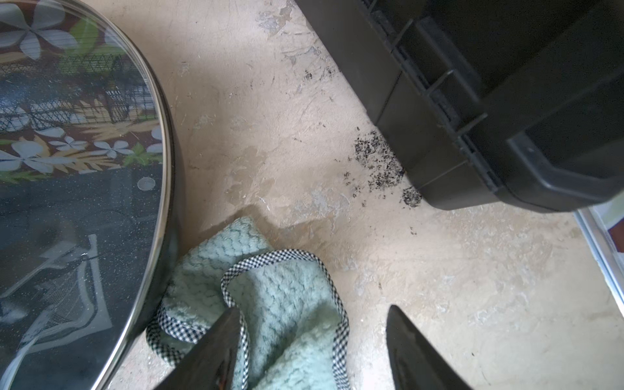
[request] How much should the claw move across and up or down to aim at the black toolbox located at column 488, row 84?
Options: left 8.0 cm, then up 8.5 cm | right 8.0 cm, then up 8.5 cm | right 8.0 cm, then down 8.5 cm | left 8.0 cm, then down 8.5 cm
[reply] right 8.0 cm, then up 8.5 cm
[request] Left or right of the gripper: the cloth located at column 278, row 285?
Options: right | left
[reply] left
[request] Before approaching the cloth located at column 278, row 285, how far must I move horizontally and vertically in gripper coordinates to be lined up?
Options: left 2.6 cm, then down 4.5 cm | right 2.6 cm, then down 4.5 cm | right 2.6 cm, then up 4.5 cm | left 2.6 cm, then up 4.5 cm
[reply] left 2.6 cm, then down 4.5 cm
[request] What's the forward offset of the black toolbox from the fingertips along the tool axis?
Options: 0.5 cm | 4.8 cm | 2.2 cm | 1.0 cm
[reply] 4.8 cm
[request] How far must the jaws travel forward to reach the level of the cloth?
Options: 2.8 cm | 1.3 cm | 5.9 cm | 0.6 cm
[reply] 5.9 cm
